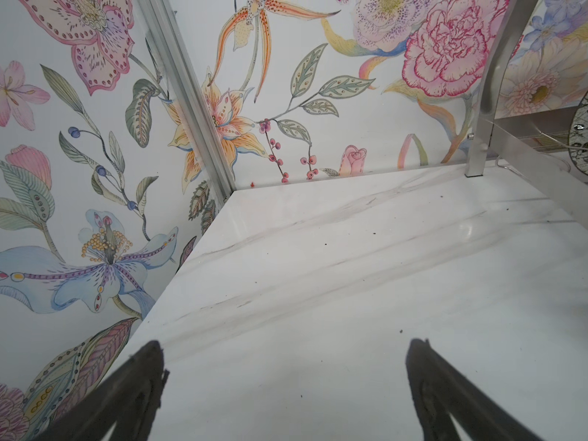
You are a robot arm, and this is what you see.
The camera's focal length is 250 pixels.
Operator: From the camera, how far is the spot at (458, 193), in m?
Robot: 0.347 m, roughly.
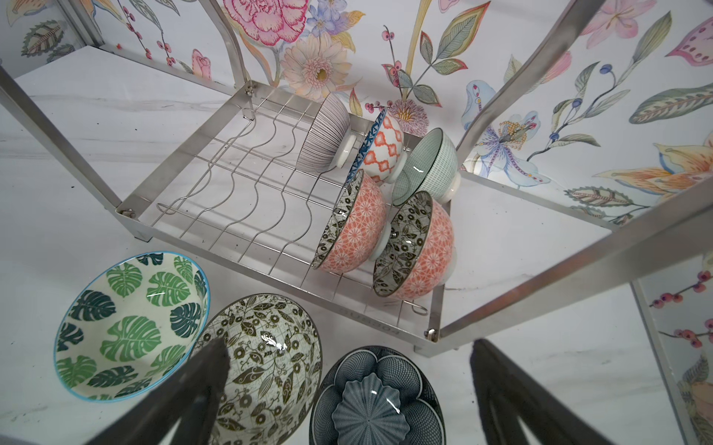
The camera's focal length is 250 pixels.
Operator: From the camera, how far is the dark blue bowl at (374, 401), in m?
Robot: 0.249 m, roughly.
